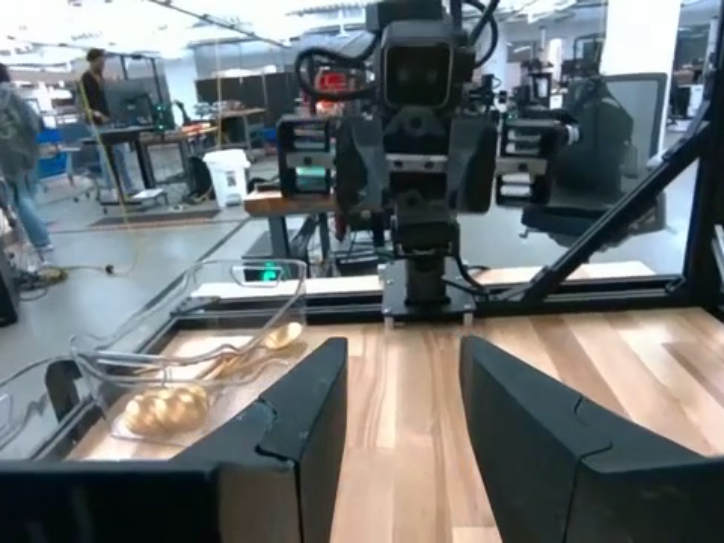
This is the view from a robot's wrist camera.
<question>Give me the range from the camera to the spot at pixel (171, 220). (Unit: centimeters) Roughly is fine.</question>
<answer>502</answer>
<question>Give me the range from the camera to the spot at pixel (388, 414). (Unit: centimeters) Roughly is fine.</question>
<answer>50</answer>
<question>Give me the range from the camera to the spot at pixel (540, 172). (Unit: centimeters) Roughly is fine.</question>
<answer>32</answer>
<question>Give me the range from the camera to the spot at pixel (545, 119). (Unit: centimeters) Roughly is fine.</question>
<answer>31</answer>
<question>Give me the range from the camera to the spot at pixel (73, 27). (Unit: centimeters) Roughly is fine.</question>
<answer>465</answer>
